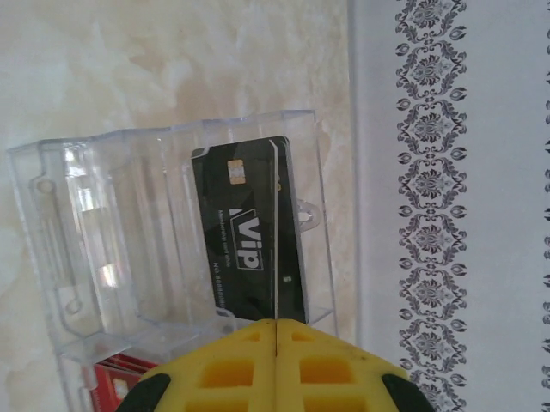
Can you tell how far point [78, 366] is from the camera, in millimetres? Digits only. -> 171
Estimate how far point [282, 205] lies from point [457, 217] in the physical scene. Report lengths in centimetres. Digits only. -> 26.9
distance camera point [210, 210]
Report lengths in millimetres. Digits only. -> 163
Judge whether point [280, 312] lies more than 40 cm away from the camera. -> No
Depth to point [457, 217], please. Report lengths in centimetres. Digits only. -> 34.3
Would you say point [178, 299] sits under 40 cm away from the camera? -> Yes
